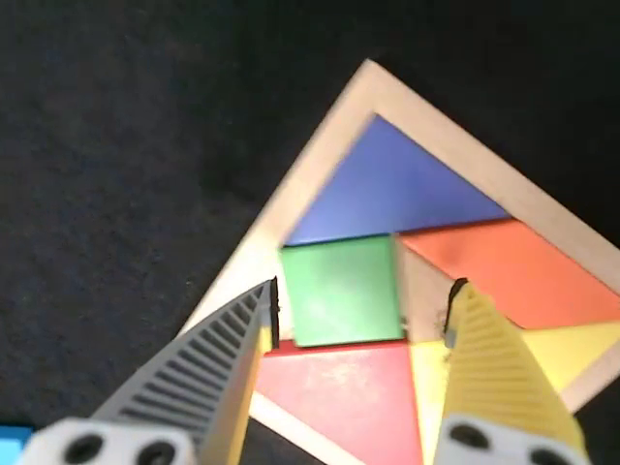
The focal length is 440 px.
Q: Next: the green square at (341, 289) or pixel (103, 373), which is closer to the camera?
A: green square at (341, 289)
